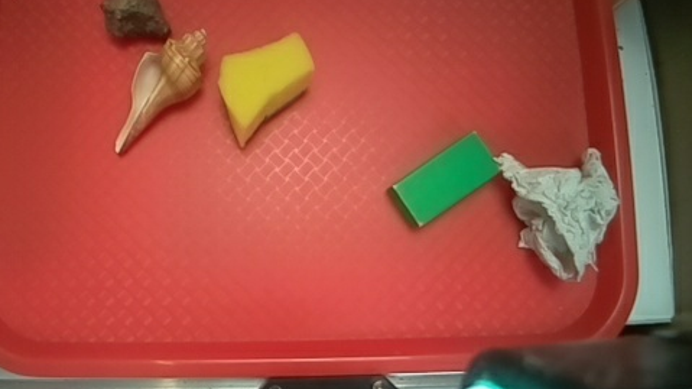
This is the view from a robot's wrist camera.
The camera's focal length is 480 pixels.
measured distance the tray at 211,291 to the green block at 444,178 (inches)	6.3
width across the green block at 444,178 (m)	0.031
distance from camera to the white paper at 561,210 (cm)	27.8
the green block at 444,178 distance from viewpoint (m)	0.292
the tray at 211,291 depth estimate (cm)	29.4
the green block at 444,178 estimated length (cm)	6.7
